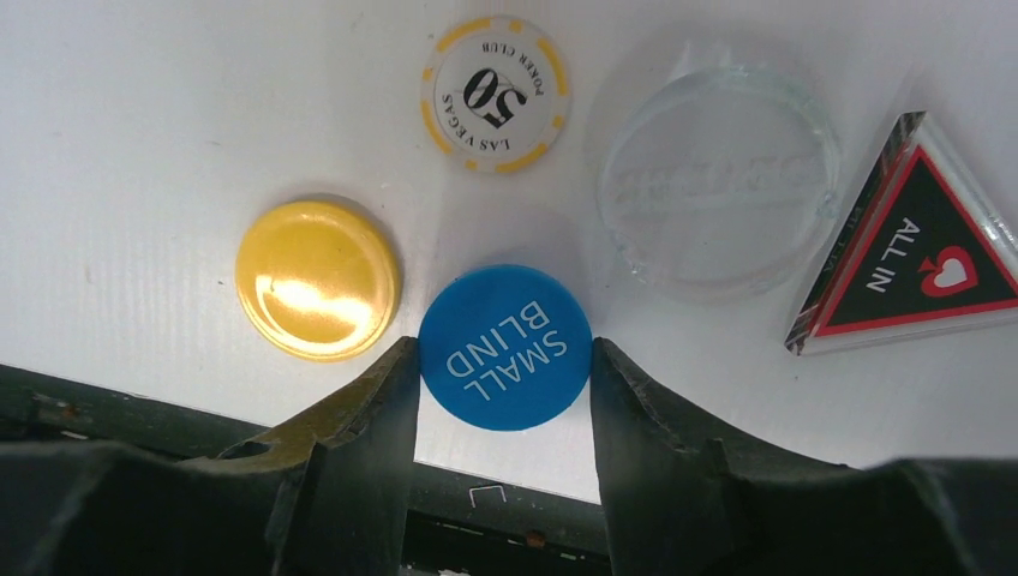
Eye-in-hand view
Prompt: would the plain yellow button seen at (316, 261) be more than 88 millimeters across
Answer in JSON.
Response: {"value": false}

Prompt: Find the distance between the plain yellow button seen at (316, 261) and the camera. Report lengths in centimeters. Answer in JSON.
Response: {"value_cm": 15.3}

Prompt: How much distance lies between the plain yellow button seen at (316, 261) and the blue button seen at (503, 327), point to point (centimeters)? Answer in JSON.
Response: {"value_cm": 6.0}

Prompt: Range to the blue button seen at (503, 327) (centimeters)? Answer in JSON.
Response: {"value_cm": 14.2}

